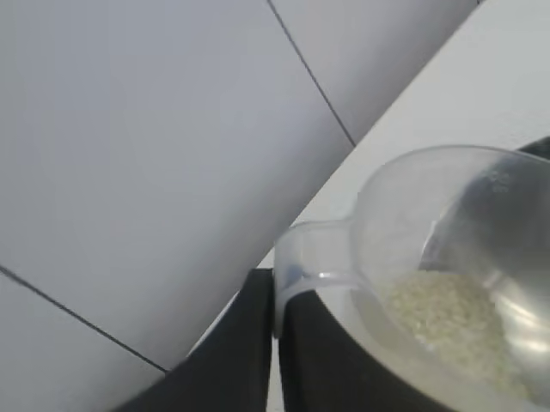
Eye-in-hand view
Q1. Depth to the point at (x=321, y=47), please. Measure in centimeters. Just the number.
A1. 60.2

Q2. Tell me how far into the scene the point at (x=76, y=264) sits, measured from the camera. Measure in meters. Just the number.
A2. 0.479

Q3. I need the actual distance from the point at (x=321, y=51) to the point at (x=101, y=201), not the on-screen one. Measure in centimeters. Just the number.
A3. 34.4

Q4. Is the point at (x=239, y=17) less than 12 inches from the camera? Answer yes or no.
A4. no

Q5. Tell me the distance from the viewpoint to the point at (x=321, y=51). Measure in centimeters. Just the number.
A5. 60.4

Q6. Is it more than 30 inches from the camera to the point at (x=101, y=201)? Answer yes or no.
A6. no

